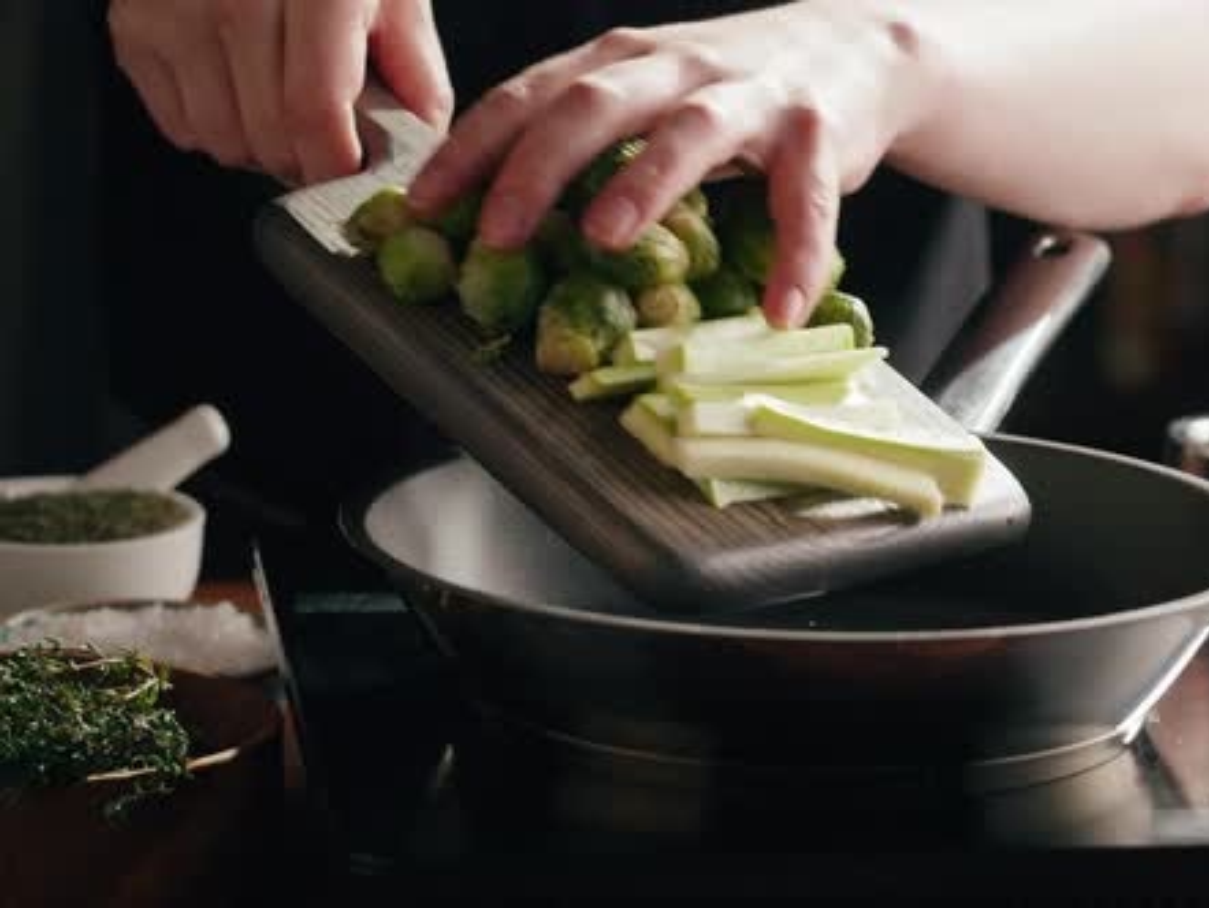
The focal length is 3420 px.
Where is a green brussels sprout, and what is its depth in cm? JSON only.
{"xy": [759, 236], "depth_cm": 95.5}
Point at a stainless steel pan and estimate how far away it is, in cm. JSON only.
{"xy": [868, 649], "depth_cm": 82.2}
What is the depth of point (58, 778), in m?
0.861
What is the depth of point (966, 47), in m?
1.155
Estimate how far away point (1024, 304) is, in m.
1.103
